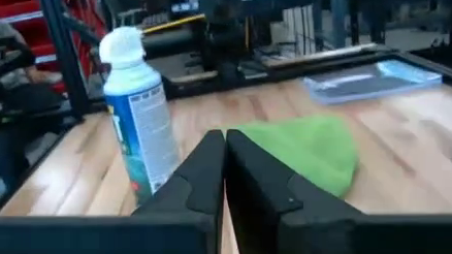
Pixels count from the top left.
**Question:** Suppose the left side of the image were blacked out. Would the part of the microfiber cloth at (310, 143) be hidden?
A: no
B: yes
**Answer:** A

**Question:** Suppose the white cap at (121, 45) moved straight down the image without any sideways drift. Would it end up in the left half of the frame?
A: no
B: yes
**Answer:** B

